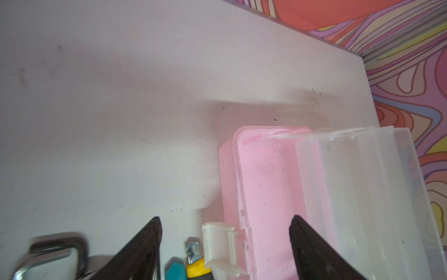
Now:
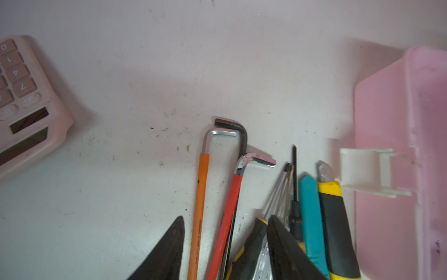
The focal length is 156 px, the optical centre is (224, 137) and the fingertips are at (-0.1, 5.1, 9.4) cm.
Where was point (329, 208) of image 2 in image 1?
out of view
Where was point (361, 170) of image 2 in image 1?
[220, 245]
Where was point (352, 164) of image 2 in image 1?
[213, 239]
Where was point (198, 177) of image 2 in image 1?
out of view
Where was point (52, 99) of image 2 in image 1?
out of view
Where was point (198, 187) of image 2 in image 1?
out of view
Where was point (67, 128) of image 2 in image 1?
out of view
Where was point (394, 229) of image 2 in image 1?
out of view
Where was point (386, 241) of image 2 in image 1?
out of view
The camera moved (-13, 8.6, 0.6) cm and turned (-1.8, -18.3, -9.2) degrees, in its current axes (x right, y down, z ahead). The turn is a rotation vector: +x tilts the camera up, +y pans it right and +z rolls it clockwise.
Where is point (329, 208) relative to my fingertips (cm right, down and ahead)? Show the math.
In image 1: out of view, so can't triangulate
Depth ≈ 19.9 cm
Right of the camera ≈ 13.4 cm
Down from the camera ≈ 8.4 cm
From the fingertips = (right, down, depth) - fingertips = (13.4, 8.4, 19.9) - (-0.1, 5.1, 9.4) = (13.5, 3.3, 10.5) cm
Between the fingers? no
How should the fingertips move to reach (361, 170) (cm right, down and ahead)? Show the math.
In image 1: (220, 245)
Lens distortion: small
Without the rotation = (220, 245) rotated by (1.8, 18.3, 9.2) degrees = (253, 243)
Parallax in x = 253 - 361 = -108 px
Pixels from centre = 253 - 224 = 29 px
Depth = (focal length · move right - pixels from centre · move ahead) / parallax = (156 · (-13) - 29 · 0.6) / (-108) = (-2028 - 17.4) / (-108) = -2045.4 / (-108) = 18.9 cm
Right of the camera ≈ 16.6 cm
Down from the camera ≈ 3.8 cm
From the fingertips = (right, down, depth) - fingertips = (16.6, 3.8, 18.9) - (-0.1, 5.1, 9.4) = (16.7, -1.3, 9.5) cm
Between the fingers? no
